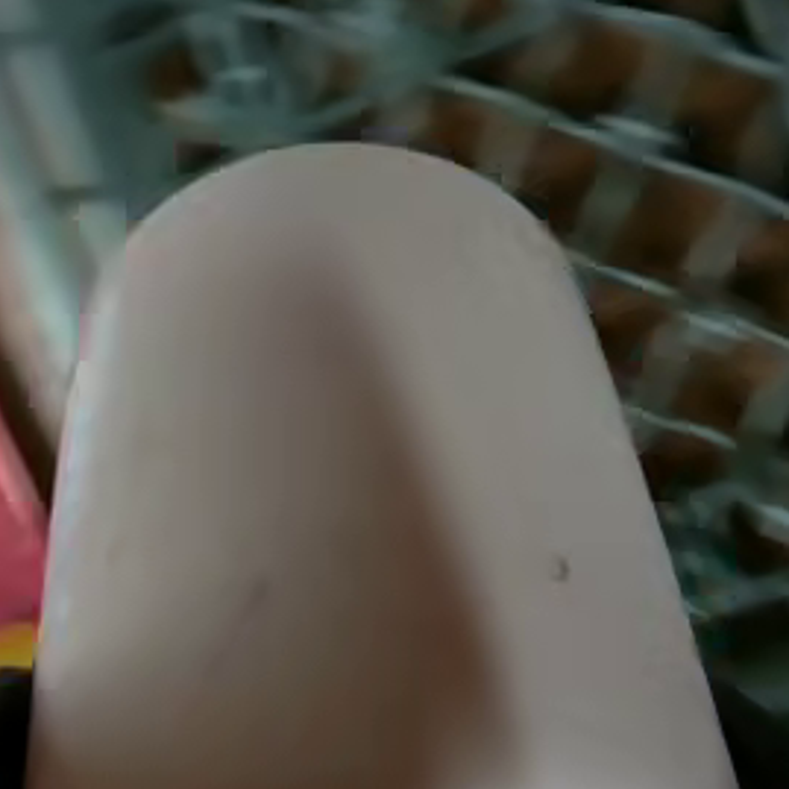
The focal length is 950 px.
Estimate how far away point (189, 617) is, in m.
0.076
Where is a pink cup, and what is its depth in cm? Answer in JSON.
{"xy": [362, 491], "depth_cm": 8.0}
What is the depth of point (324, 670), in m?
0.074
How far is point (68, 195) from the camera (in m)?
0.296
